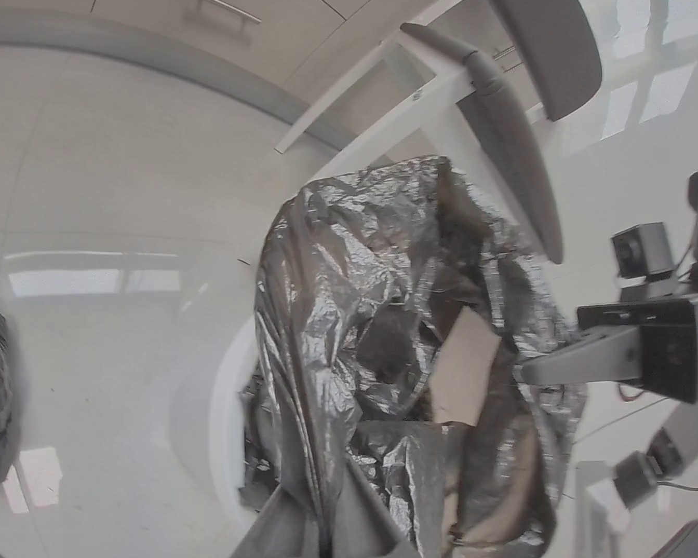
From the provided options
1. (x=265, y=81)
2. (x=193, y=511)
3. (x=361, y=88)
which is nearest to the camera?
(x=193, y=511)

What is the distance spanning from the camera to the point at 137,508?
0.599 feet

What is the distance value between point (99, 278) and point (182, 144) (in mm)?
316

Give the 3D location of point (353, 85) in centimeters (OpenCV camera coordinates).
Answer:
(2.3, -51.6, 64.3)

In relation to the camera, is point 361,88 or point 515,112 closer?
point 515,112

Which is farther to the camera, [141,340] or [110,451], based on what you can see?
[141,340]

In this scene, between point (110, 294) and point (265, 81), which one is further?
point (265, 81)

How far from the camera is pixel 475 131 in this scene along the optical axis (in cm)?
26.0

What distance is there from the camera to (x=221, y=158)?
1.661ft

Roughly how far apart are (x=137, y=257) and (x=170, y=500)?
0.331m

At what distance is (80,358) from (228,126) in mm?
569

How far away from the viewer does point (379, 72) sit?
619mm

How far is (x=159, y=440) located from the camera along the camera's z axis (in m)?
0.244

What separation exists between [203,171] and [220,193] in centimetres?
5.7

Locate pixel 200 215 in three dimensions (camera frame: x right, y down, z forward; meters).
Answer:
(-0.253, -0.117, 0.422)

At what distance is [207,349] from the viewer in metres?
0.347

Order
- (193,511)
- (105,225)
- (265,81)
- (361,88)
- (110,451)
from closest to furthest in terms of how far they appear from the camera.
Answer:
(110,451) < (193,511) < (105,225) < (265,81) < (361,88)

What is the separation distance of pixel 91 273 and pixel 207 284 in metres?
0.172

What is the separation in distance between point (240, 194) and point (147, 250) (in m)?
0.234

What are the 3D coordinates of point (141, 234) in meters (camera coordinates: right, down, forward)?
(-0.303, -0.075, 0.328)

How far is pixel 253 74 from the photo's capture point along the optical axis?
0.548 metres

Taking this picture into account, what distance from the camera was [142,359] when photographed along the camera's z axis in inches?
10.66

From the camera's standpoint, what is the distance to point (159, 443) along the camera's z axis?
9.57 inches
